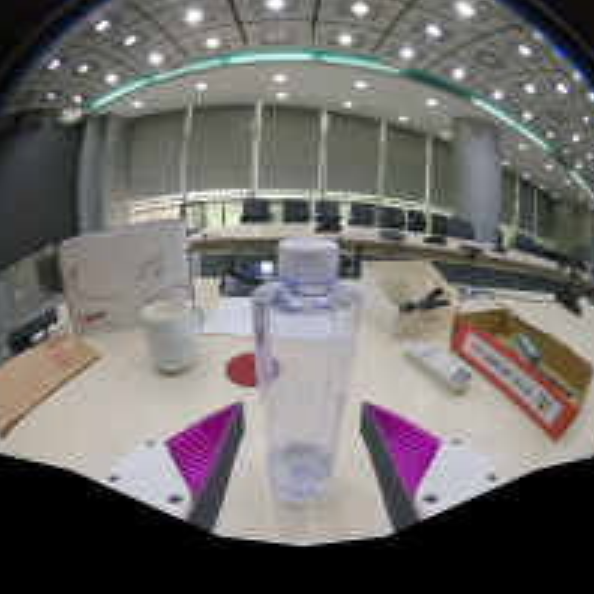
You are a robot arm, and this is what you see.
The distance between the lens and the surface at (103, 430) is 24 cm.
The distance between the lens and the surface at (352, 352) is 15 cm.
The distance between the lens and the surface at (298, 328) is 13 cm.
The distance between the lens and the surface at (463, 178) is 355 cm.
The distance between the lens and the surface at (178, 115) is 388 cm.
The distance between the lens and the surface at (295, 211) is 467 cm.
